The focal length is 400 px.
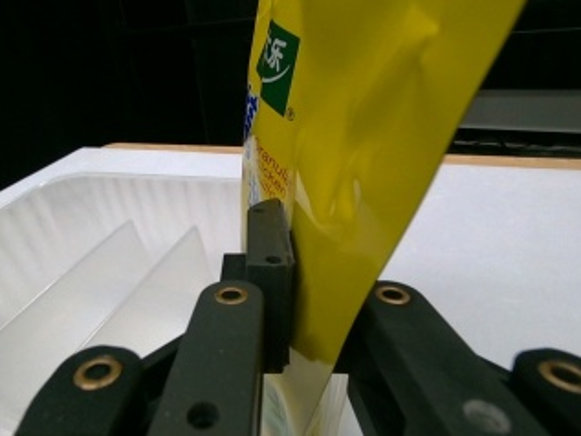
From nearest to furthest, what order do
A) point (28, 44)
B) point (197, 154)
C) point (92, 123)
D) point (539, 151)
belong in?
point (197, 154) < point (28, 44) < point (92, 123) < point (539, 151)

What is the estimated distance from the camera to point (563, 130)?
4.897 ft

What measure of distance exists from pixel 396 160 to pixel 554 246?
0.301 meters

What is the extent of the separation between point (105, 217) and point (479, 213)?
29.7cm

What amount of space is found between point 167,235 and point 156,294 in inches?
2.23

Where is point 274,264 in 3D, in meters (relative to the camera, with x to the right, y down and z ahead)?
(-0.003, 0.009, 0.079)

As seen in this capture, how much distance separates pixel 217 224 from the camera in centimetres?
24.4

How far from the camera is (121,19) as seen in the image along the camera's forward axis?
1314 mm

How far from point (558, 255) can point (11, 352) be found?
1.121 feet

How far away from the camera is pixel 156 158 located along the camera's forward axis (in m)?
0.516

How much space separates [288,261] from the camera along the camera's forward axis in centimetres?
8.0

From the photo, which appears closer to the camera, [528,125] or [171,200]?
[171,200]

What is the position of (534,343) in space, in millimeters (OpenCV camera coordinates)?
(133, 69, 231)

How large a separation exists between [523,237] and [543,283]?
0.168 ft

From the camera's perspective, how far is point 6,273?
23.5 cm

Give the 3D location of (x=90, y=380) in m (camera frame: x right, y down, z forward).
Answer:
(-0.028, 0.022, 0.053)

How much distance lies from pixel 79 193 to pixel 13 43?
1.108 meters

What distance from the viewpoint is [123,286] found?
24.7 cm

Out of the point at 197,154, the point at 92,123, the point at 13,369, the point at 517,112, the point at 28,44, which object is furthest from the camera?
the point at 517,112

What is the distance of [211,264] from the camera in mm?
256

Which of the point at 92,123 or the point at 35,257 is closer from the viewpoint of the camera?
the point at 35,257

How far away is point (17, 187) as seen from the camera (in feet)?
1.600
